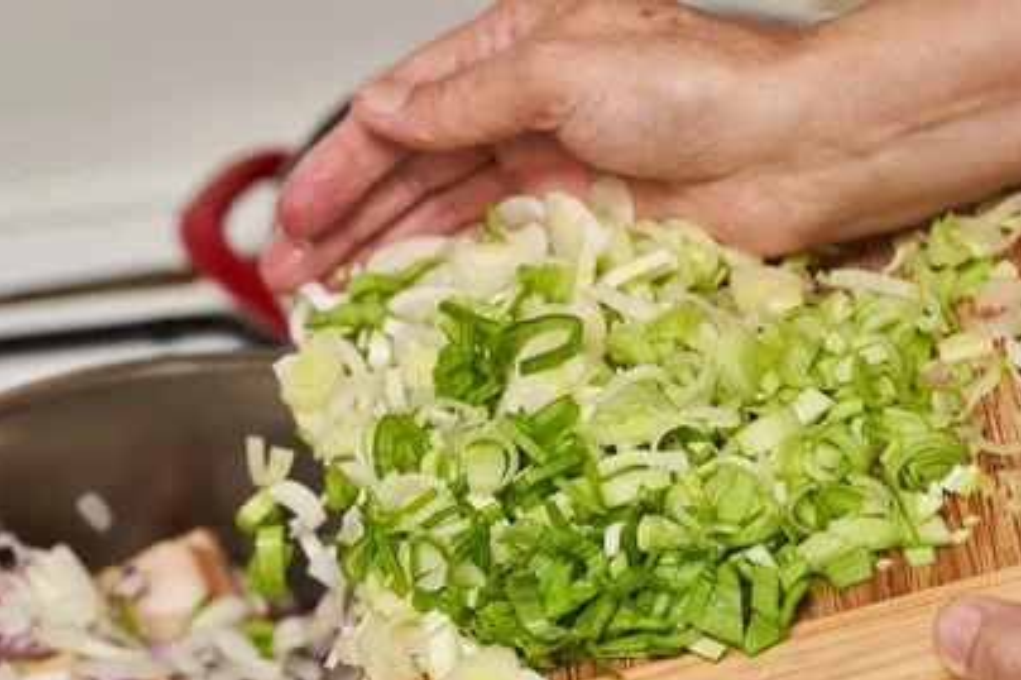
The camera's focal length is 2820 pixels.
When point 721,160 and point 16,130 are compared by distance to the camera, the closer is point 721,160.
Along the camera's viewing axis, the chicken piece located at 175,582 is 38.7 in out.
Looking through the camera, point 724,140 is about 35.2 in away.
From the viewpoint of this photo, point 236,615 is 38.7 in away.
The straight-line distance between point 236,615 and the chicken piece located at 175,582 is 0.9 in.
